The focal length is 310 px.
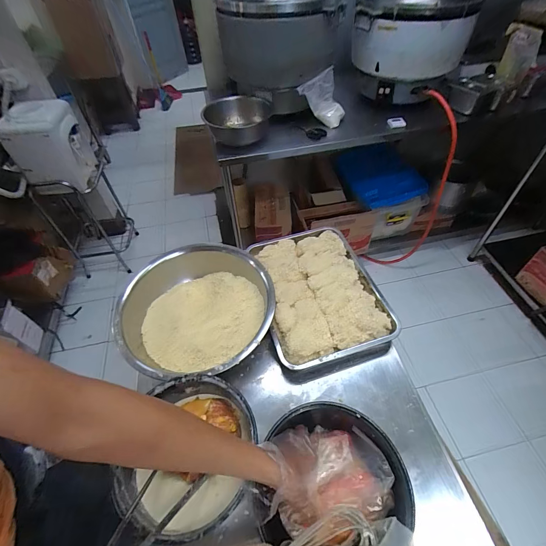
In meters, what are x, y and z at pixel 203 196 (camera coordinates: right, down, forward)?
(-0.508, -0.557, 2.233)

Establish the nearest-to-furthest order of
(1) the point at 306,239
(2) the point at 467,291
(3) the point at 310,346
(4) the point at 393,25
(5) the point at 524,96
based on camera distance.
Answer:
(3) the point at 310,346
(1) the point at 306,239
(4) the point at 393,25
(5) the point at 524,96
(2) the point at 467,291

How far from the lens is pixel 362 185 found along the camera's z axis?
1.618m

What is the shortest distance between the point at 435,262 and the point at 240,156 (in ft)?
4.326

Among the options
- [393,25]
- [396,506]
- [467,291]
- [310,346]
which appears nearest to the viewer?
[396,506]

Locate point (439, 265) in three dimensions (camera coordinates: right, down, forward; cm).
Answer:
(96.9, -4.1, 179.1)

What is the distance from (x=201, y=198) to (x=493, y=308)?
1.890m

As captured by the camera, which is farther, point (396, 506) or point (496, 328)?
point (496, 328)

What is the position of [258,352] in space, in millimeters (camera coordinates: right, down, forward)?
(-34, 184, 710)

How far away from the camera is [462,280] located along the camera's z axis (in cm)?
172.4

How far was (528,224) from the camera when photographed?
1904 mm

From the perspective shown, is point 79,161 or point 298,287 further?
point 79,161

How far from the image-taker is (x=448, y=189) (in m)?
1.557

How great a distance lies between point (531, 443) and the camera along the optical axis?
1.219 meters

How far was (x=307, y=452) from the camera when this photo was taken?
485 millimetres

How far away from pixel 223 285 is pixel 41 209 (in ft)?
4.351

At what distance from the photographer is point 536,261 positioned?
145.0cm

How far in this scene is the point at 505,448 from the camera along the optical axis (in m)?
1.210

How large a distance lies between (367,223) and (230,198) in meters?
0.787

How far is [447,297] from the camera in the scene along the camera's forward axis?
1.667 metres

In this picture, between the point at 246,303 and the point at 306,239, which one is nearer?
the point at 246,303

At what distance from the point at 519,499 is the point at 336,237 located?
1.197 metres

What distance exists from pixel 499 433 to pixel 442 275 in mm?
813
